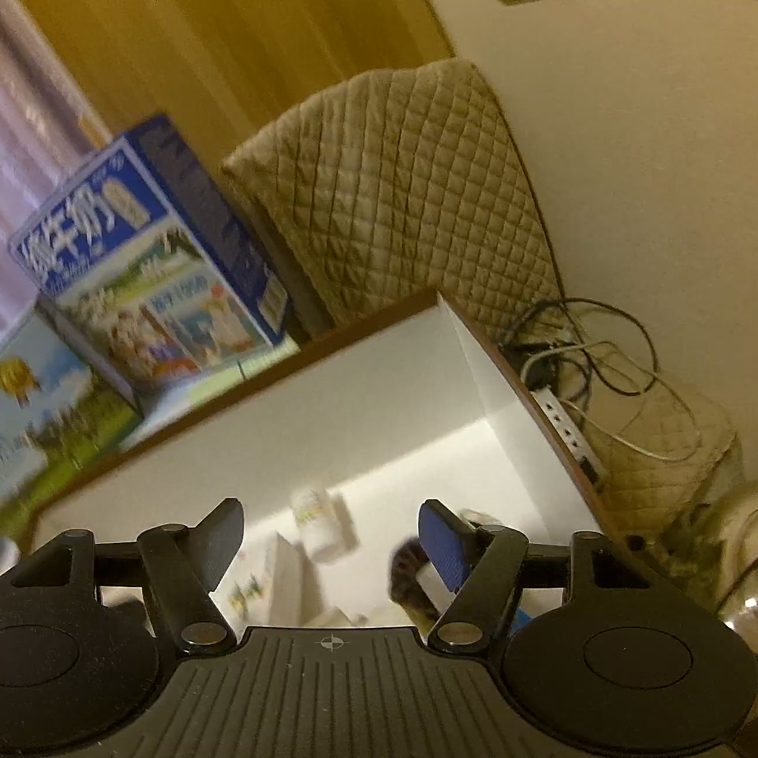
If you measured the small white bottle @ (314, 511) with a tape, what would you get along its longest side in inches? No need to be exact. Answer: 2 in
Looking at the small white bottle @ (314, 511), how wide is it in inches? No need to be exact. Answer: 1 in
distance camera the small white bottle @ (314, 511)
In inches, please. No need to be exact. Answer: 11 in
